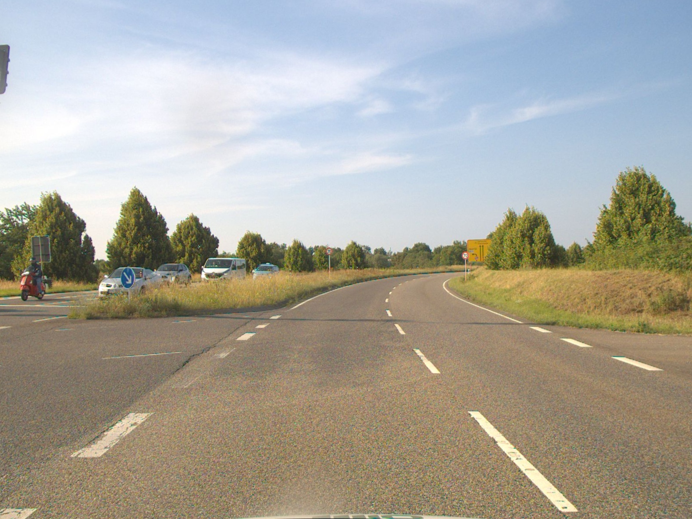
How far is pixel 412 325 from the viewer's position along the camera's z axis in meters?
18.6

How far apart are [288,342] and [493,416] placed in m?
7.51

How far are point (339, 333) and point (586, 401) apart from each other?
28.4 feet

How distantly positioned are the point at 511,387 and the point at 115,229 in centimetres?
7101

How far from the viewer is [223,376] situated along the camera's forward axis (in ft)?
32.4

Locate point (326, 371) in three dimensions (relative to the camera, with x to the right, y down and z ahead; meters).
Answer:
(-0.29, 1.59, 10.37)

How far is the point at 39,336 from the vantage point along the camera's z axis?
14.9 metres

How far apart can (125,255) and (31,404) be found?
67582 mm

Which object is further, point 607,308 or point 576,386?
point 607,308

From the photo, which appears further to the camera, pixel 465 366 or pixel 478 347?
pixel 478 347

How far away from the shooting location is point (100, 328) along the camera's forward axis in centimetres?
1657

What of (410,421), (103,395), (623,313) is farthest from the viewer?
(623,313)

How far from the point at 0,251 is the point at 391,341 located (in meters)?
63.7

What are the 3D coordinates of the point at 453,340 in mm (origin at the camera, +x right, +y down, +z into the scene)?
(2311, 1651, 15056)

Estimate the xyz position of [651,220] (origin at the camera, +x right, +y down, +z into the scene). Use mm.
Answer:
(15996, -1930, 37006)

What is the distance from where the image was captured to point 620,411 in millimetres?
7767

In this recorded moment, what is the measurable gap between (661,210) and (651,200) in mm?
713

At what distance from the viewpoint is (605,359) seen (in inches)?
488

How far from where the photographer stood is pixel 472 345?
14077 millimetres

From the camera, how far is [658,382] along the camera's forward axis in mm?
9889

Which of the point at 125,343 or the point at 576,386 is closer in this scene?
the point at 576,386

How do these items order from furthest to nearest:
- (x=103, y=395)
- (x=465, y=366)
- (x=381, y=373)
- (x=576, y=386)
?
1. (x=465, y=366)
2. (x=381, y=373)
3. (x=576, y=386)
4. (x=103, y=395)

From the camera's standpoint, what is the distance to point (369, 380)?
9.57 m
